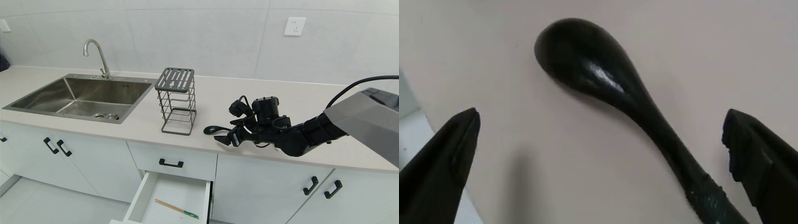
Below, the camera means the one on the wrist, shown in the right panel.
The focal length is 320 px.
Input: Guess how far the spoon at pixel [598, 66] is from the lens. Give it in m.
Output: 0.156
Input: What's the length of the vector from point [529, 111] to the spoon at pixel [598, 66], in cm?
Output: 4.6
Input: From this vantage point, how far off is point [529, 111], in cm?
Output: 17.1
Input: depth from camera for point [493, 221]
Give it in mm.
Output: 148
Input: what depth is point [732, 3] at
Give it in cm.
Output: 21.3
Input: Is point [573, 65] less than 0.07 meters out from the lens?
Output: no
